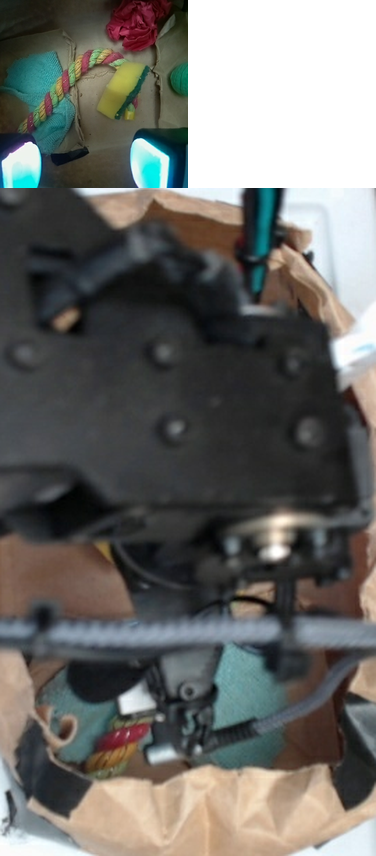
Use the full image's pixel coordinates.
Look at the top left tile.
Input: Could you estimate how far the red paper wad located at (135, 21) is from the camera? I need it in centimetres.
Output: 12.7 cm.
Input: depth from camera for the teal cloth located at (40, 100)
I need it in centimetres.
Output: Its depth is about 15.3 cm.
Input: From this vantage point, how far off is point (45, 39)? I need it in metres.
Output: It's about 0.151 m away.
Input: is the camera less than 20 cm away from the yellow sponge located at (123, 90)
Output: Yep
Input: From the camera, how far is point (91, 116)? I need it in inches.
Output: 6.8 in from the camera.
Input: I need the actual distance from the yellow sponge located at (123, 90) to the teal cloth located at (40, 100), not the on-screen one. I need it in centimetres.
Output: roughly 9.8 cm
